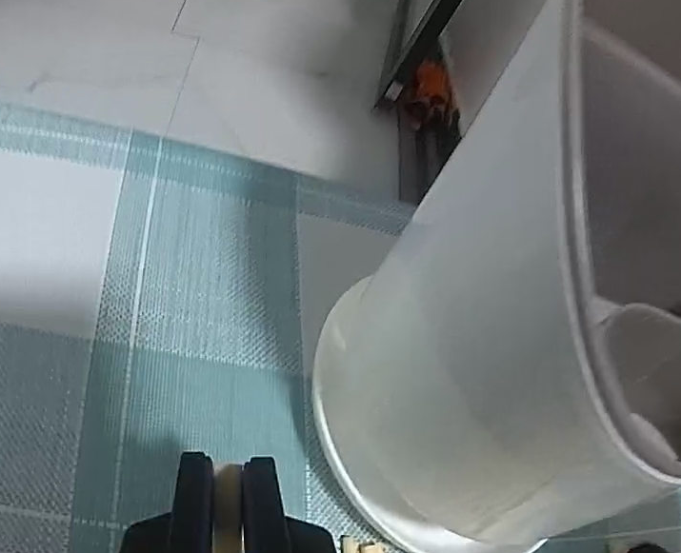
Where in the image can you see the holder? -> (509, 349)
